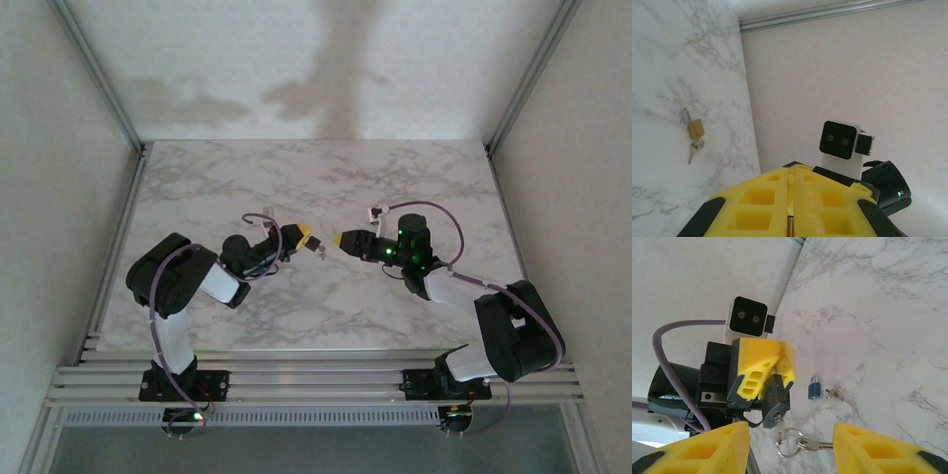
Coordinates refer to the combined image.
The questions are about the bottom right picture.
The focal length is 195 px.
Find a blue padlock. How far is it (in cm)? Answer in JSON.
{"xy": [813, 387], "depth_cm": 33.4}
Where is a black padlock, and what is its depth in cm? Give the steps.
Location: (775, 397)
Edge pixels: (774, 374), (775, 425)
Span in pixels = √((775 − 774)² + (425 − 374)²) = 51 px
Physical span ≈ 3.7 cm
Depth = focal length × physical span ÷ span in pixels = 195 × 3.7 ÷ 51 = 14.1 cm
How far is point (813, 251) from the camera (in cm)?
58.5
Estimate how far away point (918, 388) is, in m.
0.196
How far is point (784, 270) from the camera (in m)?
0.756
